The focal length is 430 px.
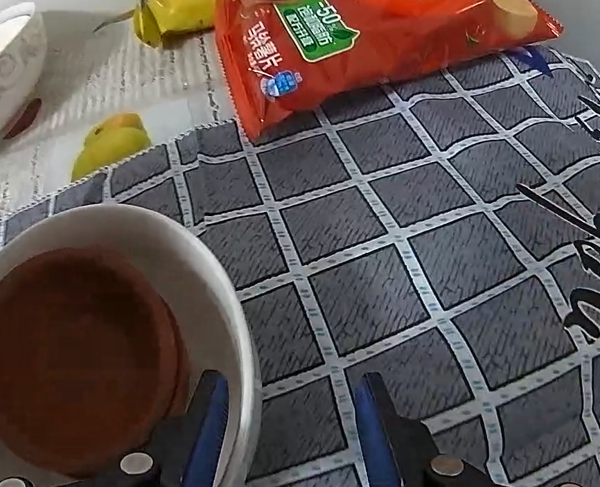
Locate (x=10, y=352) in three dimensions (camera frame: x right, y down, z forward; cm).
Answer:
(-9.7, 3.5, 11.6)

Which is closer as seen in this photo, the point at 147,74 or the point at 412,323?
the point at 412,323

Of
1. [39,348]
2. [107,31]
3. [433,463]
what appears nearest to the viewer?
[433,463]

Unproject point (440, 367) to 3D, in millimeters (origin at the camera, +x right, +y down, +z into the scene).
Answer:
(47, 40, 132)

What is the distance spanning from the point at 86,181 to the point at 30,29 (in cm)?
15.5

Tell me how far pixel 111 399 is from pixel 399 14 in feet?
0.703

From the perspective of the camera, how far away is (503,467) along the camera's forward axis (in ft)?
0.392

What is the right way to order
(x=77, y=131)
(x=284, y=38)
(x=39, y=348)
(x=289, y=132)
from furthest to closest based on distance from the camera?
1. (x=77, y=131)
2. (x=289, y=132)
3. (x=284, y=38)
4. (x=39, y=348)

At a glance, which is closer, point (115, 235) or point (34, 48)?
point (115, 235)

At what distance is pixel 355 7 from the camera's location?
0.195 metres

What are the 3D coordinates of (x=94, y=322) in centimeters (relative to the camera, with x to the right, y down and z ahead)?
(-7.0, 2.6, 13.2)

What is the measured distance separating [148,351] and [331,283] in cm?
7.4

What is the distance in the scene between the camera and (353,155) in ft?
0.679

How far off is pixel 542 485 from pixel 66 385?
16.7 centimetres

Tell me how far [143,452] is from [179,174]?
156 millimetres

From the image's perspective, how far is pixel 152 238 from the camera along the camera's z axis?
13.2cm

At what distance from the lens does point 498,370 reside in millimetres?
125

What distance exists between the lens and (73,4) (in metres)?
0.338

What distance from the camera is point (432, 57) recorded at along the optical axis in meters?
0.207

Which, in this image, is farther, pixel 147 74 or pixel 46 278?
pixel 147 74

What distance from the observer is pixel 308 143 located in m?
0.214

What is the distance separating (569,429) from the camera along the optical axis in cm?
12.2
